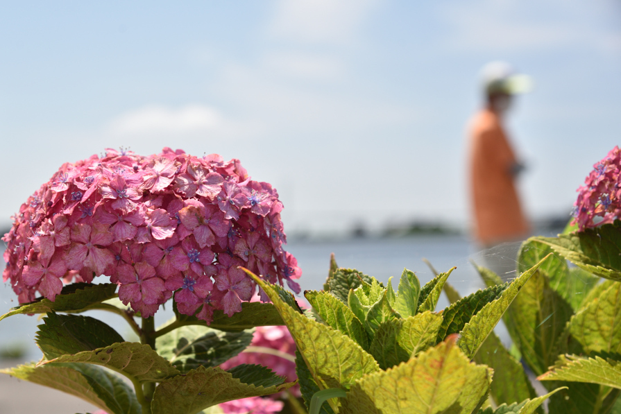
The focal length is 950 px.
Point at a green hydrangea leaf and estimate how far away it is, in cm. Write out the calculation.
Pixel: (202, 394)
Opposite edges: (152, 407), (293, 383)
Size in the image = √((293 − 152)² + (407 − 383)²) = 143 px
Real size ≈ 8.0 cm
Distance = focal length × real size / size in the image = 950 × 8.0 / 143 = 53.1 cm
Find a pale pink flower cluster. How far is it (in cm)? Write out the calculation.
Pixel: (152, 231)
Opposite edges: (9, 231), (284, 234)
Size in the image = √((284 − 9)² + (234 − 231)²) = 275 px
Real size ≈ 15.3 cm
Distance = focal length × real size / size in the image = 950 × 15.3 / 275 = 52.9 cm
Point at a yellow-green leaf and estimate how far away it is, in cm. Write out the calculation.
Pixel: (86, 387)
Opposite edges: (1, 369), (141, 410)
Size in the image = √((141 − 1)² + (410 − 369)²) = 146 px
Real size ≈ 8.8 cm
Distance = focal length × real size / size in the image = 950 × 8.8 / 146 = 57.3 cm
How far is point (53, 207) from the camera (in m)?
0.539
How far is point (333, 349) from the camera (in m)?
0.478
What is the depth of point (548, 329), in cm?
63.2
